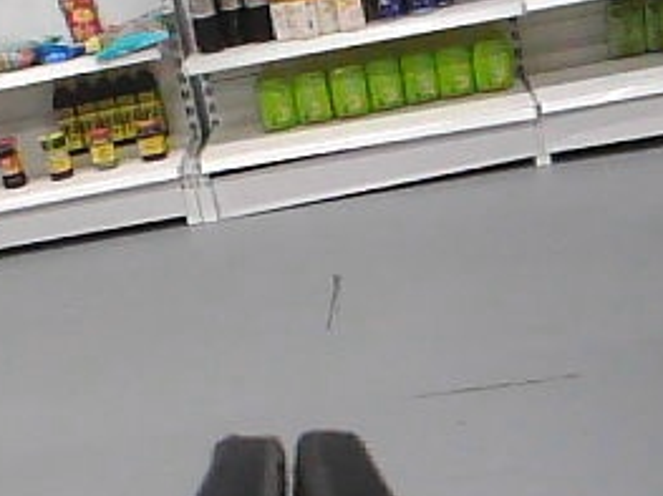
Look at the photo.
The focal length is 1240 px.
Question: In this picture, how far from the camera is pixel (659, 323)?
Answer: 7.4 feet.

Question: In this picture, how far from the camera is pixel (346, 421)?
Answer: 7.0 feet.

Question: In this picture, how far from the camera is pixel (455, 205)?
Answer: 10.0 feet.

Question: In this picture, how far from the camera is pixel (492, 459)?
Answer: 6.3 feet.

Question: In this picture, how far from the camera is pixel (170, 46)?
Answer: 11.1 feet.

